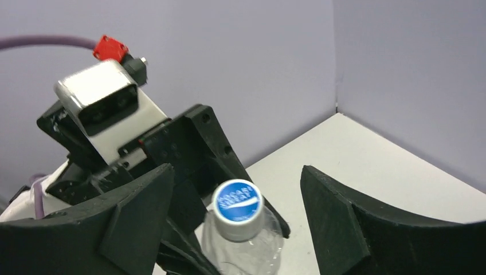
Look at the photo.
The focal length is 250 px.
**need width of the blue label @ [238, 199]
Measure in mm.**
roughly 23 millimetres

